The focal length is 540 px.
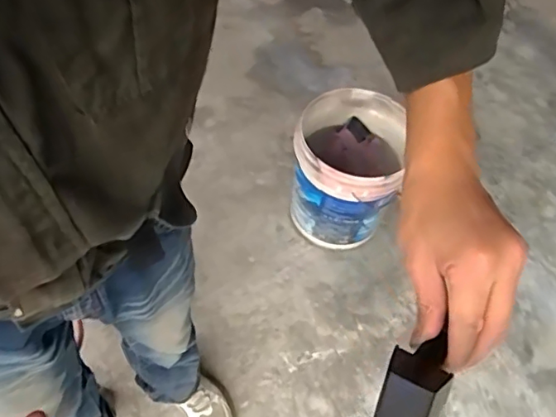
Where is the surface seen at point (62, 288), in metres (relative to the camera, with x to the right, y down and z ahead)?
(-0.175, 0.065, 0.441)

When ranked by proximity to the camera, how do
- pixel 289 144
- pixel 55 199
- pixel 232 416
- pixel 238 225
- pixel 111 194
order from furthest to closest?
pixel 289 144 → pixel 238 225 → pixel 232 416 → pixel 111 194 → pixel 55 199

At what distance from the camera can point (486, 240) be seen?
1.034 ft

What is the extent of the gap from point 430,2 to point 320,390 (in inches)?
44.90

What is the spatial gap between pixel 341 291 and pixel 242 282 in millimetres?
269

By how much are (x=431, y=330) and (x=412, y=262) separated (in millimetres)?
44

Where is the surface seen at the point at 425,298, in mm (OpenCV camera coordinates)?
(95, 58, 349)

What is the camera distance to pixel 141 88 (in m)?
0.312

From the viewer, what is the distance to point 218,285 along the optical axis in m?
1.449

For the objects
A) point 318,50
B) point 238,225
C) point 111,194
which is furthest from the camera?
point 318,50

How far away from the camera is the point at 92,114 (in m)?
0.292

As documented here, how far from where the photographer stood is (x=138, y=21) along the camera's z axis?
27.1 centimetres

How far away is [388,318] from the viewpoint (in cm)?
144.3

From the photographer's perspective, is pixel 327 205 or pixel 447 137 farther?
pixel 327 205

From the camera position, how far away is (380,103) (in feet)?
4.714

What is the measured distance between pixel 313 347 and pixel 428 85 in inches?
43.44

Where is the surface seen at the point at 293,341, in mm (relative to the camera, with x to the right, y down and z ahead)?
(39, 337, 1374)

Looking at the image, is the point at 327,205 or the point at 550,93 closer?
the point at 327,205

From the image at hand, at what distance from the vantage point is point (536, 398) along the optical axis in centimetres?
136.4

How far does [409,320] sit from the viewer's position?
144.9cm

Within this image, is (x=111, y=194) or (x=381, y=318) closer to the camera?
(x=111, y=194)

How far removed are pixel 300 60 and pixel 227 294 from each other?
963 millimetres

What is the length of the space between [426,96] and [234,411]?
1.088m
